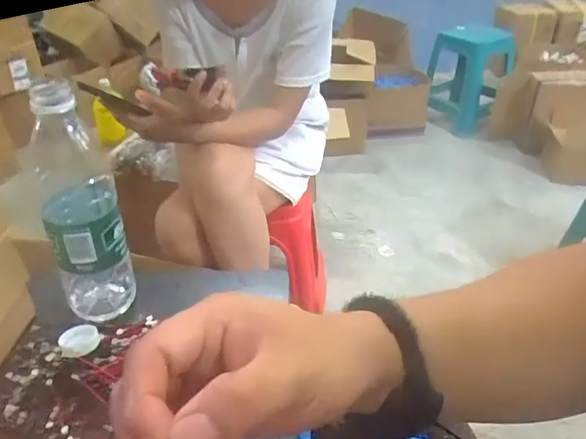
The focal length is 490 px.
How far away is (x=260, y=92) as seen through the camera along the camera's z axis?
1.001m

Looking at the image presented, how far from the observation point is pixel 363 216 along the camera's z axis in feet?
5.619

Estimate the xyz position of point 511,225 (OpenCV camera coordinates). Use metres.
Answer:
(0.761, 0.022, 1.691)

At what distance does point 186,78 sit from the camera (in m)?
0.722

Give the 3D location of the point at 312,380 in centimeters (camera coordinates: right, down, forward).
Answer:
(0.8, 6.7, 20.1)

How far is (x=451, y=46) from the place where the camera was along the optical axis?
2336 millimetres

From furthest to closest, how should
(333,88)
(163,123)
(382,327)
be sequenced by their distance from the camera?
(333,88), (163,123), (382,327)

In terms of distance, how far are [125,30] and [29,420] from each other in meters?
2.266

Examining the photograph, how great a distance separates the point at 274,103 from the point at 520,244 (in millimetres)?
1132

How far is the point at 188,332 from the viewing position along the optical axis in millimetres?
199

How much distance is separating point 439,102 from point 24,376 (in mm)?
2127

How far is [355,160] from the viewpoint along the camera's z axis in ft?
6.490

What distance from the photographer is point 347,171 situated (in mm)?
1921

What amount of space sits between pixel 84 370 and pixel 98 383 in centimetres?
1.9

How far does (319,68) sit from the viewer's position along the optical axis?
3.652ft

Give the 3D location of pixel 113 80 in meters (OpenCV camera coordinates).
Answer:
(-0.818, -0.634, 2.208)

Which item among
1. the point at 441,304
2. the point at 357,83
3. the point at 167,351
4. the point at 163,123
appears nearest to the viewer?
the point at 167,351

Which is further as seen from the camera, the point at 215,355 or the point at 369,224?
the point at 369,224

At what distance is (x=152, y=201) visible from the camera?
1.442 meters

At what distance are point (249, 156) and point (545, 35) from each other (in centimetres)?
224.7

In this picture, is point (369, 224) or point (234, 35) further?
point (369, 224)

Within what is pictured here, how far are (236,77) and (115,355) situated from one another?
2.343 ft

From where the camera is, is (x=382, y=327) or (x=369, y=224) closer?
(x=382, y=327)
